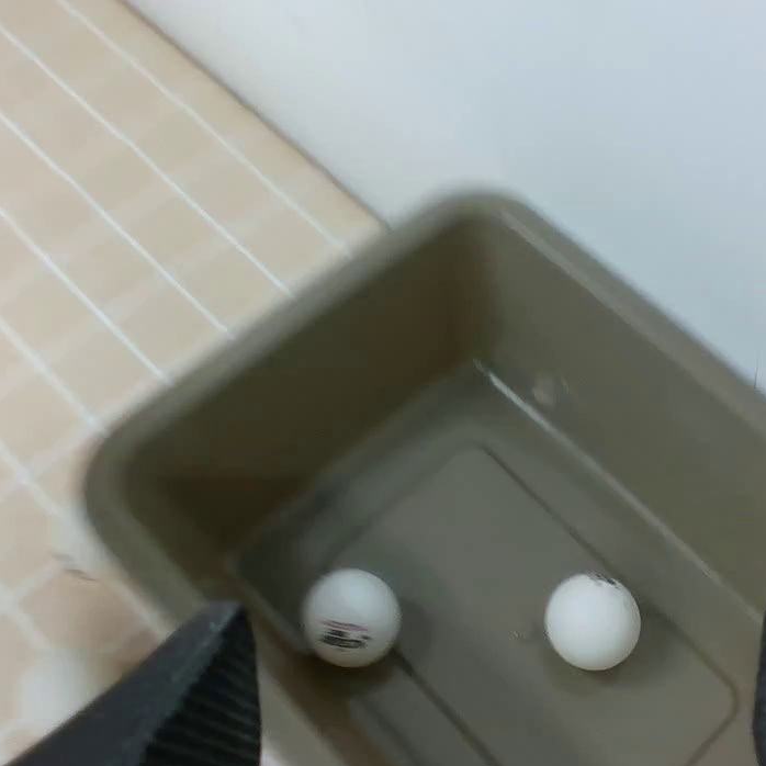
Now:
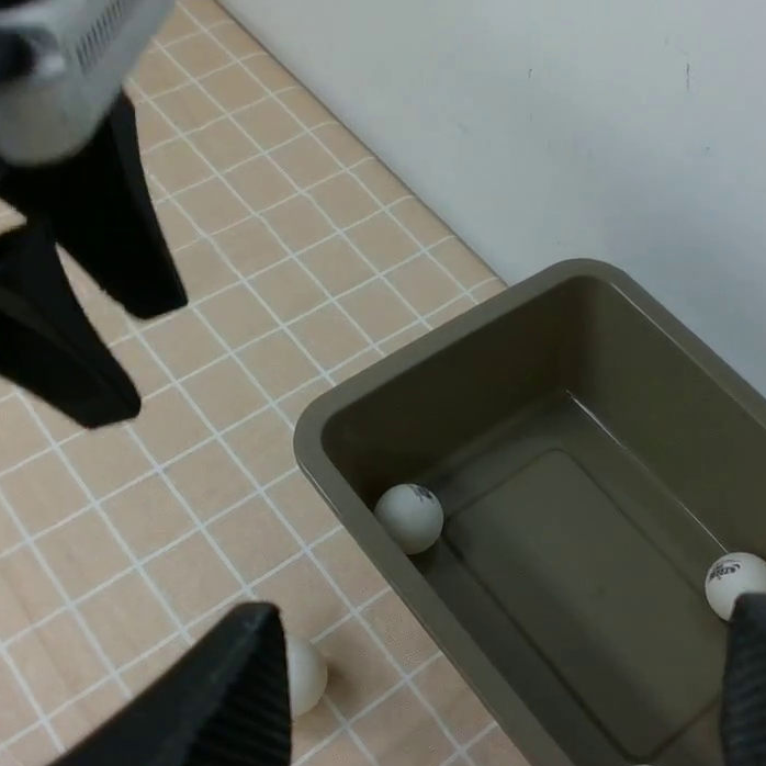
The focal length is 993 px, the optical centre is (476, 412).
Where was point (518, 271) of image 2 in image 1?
[400, 207]
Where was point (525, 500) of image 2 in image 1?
[430, 517]
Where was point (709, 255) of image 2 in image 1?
[629, 168]
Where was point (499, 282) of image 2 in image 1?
[381, 225]
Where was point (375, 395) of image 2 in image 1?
[190, 416]
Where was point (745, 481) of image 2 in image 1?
[712, 468]
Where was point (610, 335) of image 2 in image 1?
[518, 288]
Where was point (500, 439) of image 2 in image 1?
[394, 437]
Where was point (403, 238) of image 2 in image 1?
[254, 183]
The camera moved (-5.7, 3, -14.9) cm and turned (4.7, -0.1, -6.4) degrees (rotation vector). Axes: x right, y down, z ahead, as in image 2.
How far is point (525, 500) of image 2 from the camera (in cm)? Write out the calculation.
Same point in image 1: (430, 517)
Lens distortion: small
Corrected for the turn = (430, 517) rotated by (-4.7, 0.1, 6.4) degrees = (415, 594)
Shift in x = 415 - 525 = -110 px
Pixels from centre = 415 - 476 = -61 px
Depth = (focal length * move right - pixels from centre * move ahead) / shift = (993 * (-5.7) - (-61) * (-14.9)) / (-110) = (-5660.1 - 908.9) / (-110) = -6569 / (-110) = 59.7 cm
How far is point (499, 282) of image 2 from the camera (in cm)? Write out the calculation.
Same point in image 1: (381, 225)
Lens distortion: small
Corrected for the turn = (381, 225) rotated by (-4.7, 0.1, 6.4) degrees = (401, 299)
Shift in x = 401 - 499 = -98 px
Pixels from centre = 401 - 476 = -75 px
Depth = (focal length * move right - pixels from centre * move ahead) / shift = (993 * (-5.7) - (-75) * (-14.9)) / (-98) = (-5660.1 - 1117.5) / (-98) = -6777.6 / (-98) = 69.2 cm
